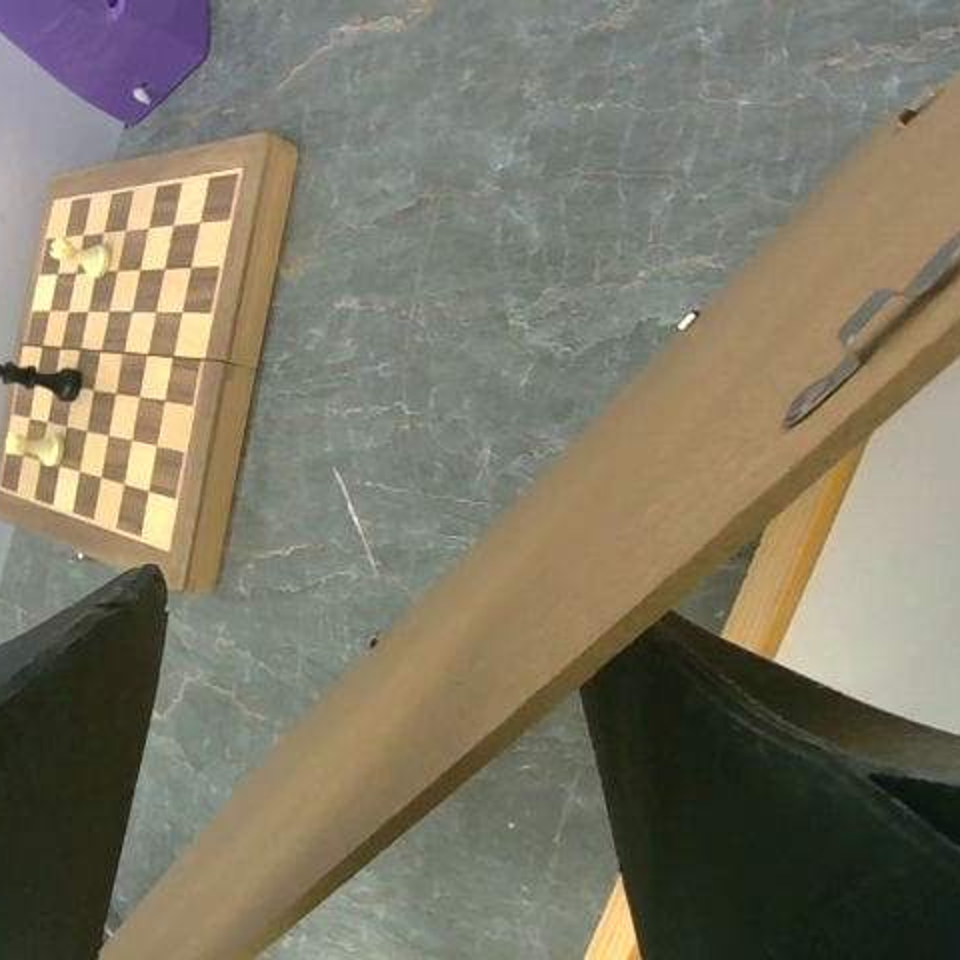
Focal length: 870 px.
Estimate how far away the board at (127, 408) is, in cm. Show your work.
Real size ≈ 28.1 cm
Edges: (99, 558), (175, 153)
Size in the image = √((175 - 99)² + (558 - 153)²) = 412 px
Distance from the camera = focal length · real size / size in the image = 870 · 28.1 / 412 = 59.3 cm
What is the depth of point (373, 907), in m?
0.429
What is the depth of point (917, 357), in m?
0.092
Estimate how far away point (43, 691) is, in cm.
9.3
